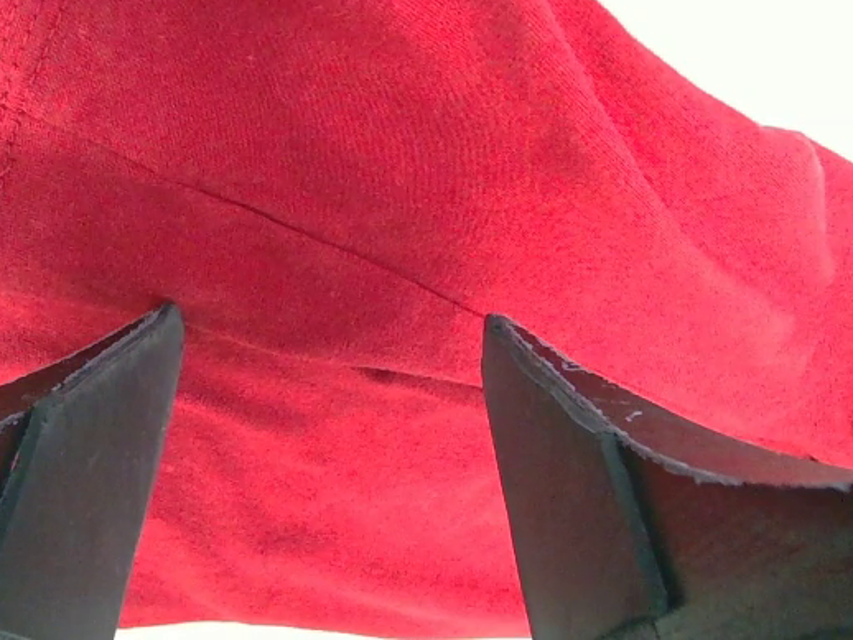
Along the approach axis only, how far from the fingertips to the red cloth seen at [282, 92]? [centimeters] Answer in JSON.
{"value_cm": 3.0}
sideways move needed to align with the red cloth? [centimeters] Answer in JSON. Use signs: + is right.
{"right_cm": -1.0}
